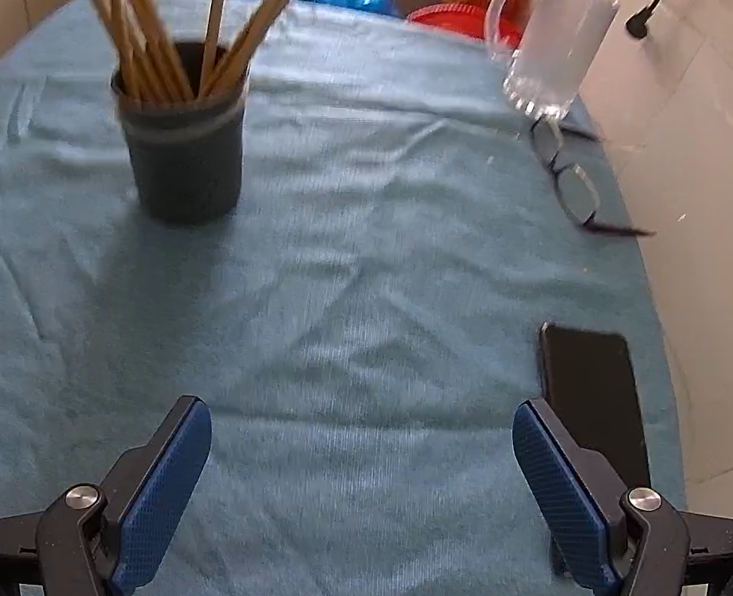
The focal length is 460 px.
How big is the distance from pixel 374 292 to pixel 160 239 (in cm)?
14.4

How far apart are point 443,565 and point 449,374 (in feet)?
0.36

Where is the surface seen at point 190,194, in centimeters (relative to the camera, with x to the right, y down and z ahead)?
(-10.8, -6.3, 26.6)

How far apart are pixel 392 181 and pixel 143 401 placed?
233 mm

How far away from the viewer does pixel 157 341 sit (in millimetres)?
244

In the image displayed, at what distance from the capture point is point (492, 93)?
0.45 m

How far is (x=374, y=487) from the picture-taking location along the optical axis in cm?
22.4

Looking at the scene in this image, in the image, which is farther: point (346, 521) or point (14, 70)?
point (14, 70)

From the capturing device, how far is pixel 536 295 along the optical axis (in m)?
0.31

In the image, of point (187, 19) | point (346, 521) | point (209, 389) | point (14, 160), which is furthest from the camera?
point (187, 19)

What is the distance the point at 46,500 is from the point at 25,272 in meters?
0.15

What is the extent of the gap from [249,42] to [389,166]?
0.16 metres

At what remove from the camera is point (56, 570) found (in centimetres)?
5.3

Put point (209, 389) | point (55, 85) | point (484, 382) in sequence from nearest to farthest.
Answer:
point (209, 389) → point (484, 382) → point (55, 85)

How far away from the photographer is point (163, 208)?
27.3 cm

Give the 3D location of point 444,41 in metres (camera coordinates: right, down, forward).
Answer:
(0.096, -0.311, 0.497)

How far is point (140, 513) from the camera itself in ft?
0.24

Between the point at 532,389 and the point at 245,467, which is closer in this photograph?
the point at 245,467

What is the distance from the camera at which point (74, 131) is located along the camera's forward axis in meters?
0.32

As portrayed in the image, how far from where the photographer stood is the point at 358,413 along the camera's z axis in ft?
0.80

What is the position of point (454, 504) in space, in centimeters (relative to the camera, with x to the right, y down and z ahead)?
(4.6, 10.9, 22.5)

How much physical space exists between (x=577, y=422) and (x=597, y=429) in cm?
1.6

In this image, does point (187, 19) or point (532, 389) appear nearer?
point (532, 389)
